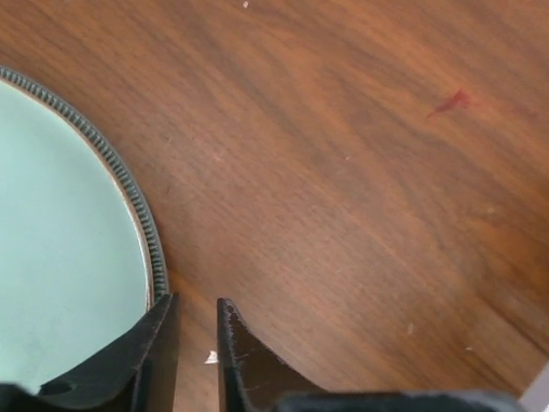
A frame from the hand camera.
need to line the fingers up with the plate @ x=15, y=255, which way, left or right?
left

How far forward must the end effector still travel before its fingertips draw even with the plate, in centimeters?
3.2 centimetres

